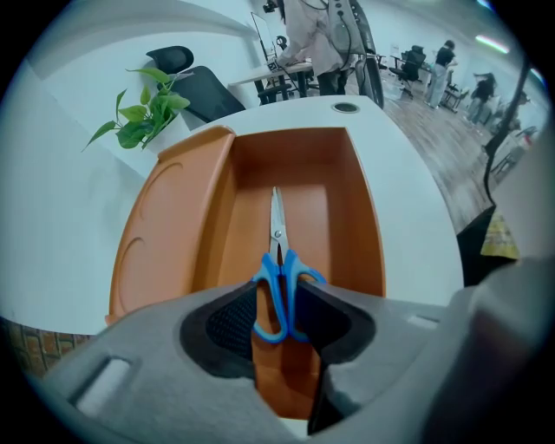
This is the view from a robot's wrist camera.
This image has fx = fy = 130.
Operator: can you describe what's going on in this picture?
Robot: a gripper is reaching over an open orange box on a white table, with a pair of blue-handled scissors between its jaws. a leafy green plant and a dark office chair are nearby. several people are standing around in the bright room behind.
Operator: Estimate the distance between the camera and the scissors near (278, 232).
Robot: Its depth is about 128 mm.
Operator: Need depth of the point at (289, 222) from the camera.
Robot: The camera is 137 mm from the point at (289, 222).
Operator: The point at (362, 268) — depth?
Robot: The camera is 88 mm from the point at (362, 268).
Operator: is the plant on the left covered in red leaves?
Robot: no, its leaves are green.
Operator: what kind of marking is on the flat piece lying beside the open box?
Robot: it has rounded, curved outlines molded into its surface.
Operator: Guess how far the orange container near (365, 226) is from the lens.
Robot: I'd say 87 mm.
